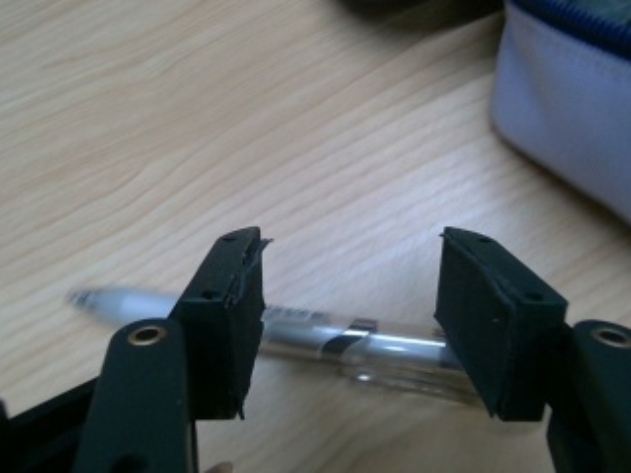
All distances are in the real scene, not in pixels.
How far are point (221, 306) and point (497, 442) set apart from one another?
0.243 ft

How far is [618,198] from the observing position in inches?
4.08

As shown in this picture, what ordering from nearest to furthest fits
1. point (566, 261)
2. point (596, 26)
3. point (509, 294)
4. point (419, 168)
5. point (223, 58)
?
point (509, 294), point (596, 26), point (566, 261), point (419, 168), point (223, 58)

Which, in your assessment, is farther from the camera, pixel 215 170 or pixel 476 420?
pixel 215 170

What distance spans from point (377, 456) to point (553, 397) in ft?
0.16

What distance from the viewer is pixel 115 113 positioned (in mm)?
180

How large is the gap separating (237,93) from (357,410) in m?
0.13

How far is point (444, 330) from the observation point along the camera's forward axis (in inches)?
3.90

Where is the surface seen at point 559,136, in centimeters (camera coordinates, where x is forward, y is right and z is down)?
(11.1, 6.3, -2.6)

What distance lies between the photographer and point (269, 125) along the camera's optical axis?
15.9 cm

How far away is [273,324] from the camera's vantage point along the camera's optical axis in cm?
11.8

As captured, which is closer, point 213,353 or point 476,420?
point 213,353

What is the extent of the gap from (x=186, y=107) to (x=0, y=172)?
85 millimetres

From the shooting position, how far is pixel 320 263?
12.9cm

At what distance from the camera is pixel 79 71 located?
19.9 centimetres

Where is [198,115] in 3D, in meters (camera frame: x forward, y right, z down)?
(0.169, -0.047, -0.048)

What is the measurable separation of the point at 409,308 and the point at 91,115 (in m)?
0.16

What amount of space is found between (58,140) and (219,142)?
3.01 inches

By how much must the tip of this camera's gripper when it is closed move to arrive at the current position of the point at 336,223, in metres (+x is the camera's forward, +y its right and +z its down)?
(0.021, -0.002, -0.012)

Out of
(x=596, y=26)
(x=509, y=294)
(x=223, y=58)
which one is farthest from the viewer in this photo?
(x=223, y=58)

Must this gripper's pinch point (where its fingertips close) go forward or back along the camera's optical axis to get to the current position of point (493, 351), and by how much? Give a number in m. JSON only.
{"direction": "back", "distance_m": 0.040}

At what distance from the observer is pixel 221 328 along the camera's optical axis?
0.07m

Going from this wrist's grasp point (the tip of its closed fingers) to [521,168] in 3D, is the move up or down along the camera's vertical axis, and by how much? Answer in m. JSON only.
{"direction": "up", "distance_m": 0.028}

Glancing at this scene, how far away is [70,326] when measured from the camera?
0.14m

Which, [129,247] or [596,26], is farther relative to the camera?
[129,247]

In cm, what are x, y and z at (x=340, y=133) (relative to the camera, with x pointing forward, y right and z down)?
(15.1, 0.9, -3.6)

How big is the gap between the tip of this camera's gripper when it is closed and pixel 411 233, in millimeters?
26
